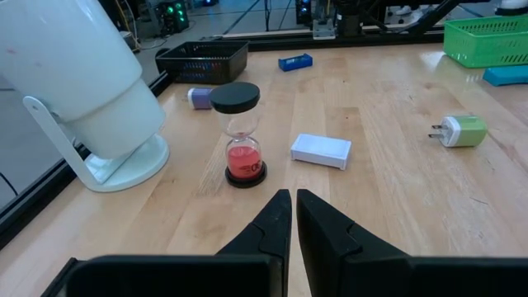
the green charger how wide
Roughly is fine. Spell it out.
thirty-three millimetres
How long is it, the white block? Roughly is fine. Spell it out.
sixty-three millimetres
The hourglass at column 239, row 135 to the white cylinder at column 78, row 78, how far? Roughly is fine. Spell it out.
one hundred forty-four millimetres
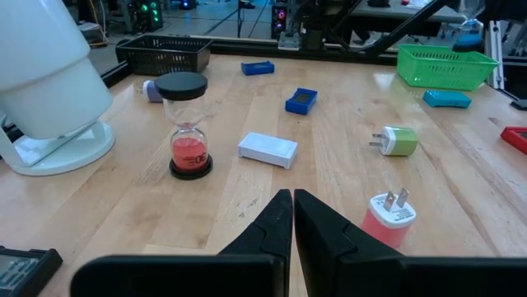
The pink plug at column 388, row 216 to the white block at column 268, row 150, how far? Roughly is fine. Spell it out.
one hundred forty millimetres
